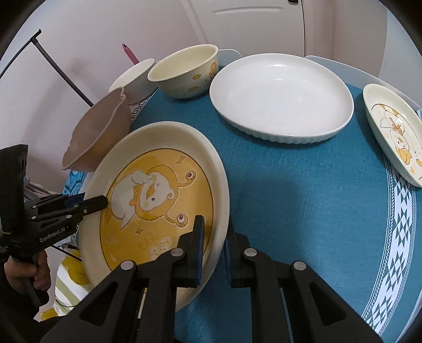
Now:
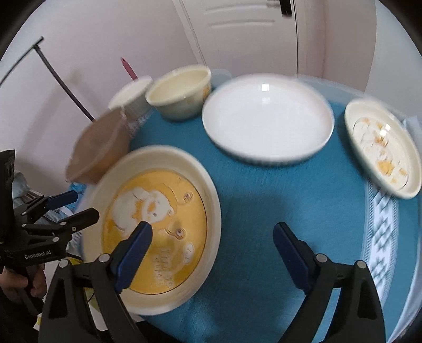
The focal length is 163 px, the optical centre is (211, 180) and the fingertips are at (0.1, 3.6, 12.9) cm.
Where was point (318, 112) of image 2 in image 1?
[335, 92]
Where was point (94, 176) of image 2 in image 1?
[93, 162]
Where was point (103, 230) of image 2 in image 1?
[101, 221]
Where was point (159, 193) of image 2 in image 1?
[159, 174]
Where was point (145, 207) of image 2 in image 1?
[144, 191]
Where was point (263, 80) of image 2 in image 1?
[275, 57]
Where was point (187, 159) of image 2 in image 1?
[192, 134]
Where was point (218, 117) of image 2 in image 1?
[228, 92]
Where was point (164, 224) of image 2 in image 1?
[163, 210]
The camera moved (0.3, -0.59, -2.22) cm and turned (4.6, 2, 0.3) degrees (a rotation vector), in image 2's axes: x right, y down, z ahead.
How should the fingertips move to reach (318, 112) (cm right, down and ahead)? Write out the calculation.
In image 1: (335, 92)
Lens distortion: too large to triangulate
Depth by eye ≈ 16.0 cm
Right of the camera ≈ 13.5 cm
Down from the camera ≈ -8.5 cm
From the fingertips = (right, down, depth) - fingertips = (13.5, -8.5, 16.0) - (0.1, 3.6, 12.9) = (13.4, -12.1, 3.1) cm
Is that point where the fingertips would close? no
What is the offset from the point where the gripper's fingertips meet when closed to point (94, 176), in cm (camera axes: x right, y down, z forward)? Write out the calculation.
In image 1: (93, 162)
Lens distortion: too large to triangulate
Depth by eye ≈ 19.7 cm
Right of the camera ≈ -17.5 cm
Down from the camera ≈ -0.6 cm
From the fingertips = (right, down, depth) - fingertips = (-17.5, -0.6, 19.7) - (0.1, 3.6, 12.9) = (-17.6, -4.2, 6.8) cm
Is that point where the fingertips would close? no
